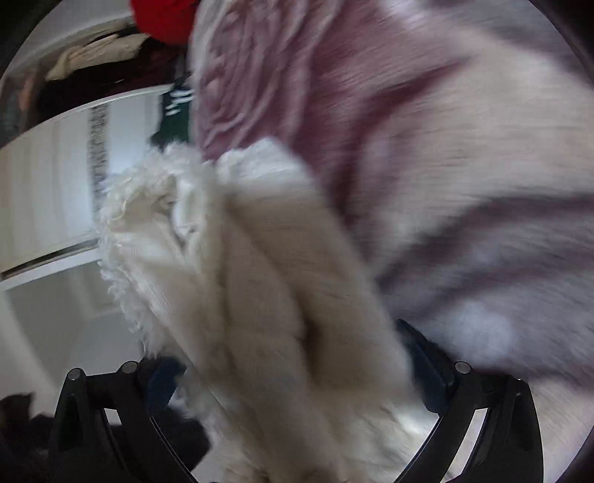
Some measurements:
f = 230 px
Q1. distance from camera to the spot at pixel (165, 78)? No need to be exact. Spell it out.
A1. Thirty-eight inches.

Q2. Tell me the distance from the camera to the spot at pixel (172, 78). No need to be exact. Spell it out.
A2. Thirty-nine inches.

